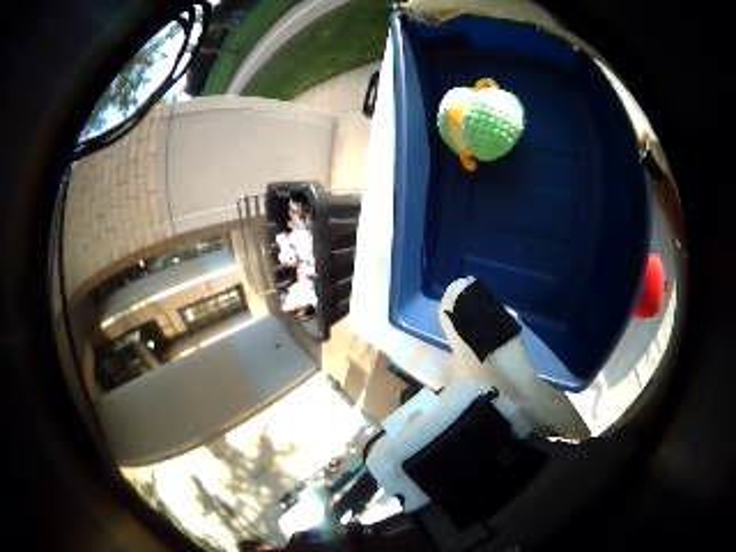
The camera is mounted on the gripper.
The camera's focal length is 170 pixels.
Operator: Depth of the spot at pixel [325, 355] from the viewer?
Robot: 2.623 meters.
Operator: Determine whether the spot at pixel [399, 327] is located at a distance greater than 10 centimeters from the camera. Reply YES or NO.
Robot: YES.
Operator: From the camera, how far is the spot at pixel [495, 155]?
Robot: 0.114 meters.
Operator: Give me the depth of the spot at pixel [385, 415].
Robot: 2.091 meters.
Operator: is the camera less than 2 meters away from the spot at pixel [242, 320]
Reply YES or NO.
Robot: NO.
